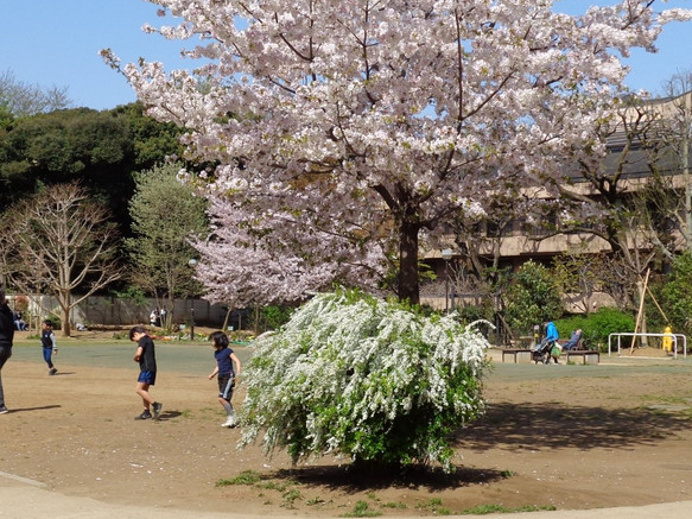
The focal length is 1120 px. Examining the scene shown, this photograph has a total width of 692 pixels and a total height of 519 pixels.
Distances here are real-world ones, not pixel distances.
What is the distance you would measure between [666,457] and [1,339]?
999 centimetres

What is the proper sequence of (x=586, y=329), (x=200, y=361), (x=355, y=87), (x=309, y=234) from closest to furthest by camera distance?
(x=355, y=87), (x=309, y=234), (x=200, y=361), (x=586, y=329)

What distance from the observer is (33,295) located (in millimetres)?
52149

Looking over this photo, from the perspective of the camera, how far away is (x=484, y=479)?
11.0 m

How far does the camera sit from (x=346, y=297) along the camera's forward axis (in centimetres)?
1104

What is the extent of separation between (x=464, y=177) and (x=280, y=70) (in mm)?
2799

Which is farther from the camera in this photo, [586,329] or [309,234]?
[586,329]

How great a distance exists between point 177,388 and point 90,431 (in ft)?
22.9

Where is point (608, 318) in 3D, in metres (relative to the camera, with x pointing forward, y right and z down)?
(39.44, 9.34, 2.11)

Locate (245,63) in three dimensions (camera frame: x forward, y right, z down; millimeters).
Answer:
(14763, -1324, -2578)

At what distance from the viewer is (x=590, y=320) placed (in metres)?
39.8

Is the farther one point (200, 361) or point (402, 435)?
point (200, 361)

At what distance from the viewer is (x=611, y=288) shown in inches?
1735

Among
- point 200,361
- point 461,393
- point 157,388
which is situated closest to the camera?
point 461,393

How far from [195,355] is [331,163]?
21560mm

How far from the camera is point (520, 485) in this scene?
10.7 metres

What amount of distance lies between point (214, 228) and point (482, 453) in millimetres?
33601

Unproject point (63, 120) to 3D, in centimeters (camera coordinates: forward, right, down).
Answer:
(5539, -1386, -682)

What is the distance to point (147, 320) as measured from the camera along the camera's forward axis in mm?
56333

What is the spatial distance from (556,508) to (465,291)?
3455 centimetres

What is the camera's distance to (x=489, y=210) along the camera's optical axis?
1588 centimetres

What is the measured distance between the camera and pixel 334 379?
1005 centimetres

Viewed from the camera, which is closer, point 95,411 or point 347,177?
point 347,177
